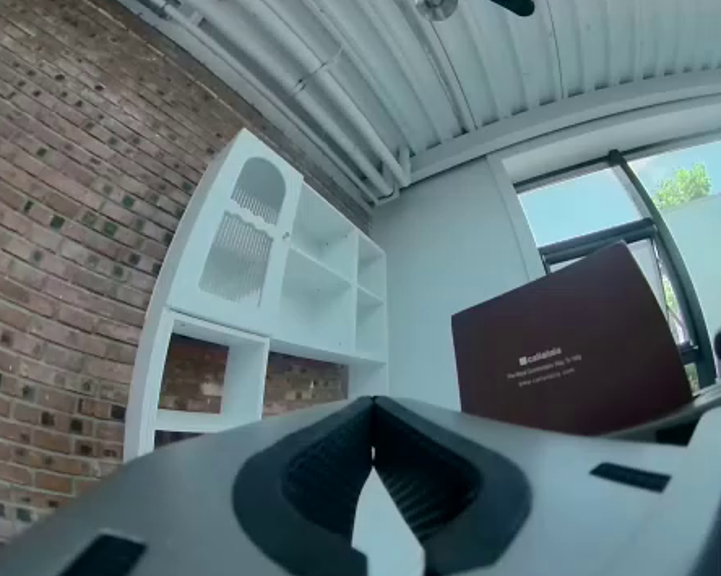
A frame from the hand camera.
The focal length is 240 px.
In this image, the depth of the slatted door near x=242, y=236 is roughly 0.7 metres.
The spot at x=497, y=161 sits 1.6 metres from the camera.
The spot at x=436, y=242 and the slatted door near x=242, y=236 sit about 1.3 metres from each other.
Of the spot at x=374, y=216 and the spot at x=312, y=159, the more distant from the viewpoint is the spot at x=374, y=216.
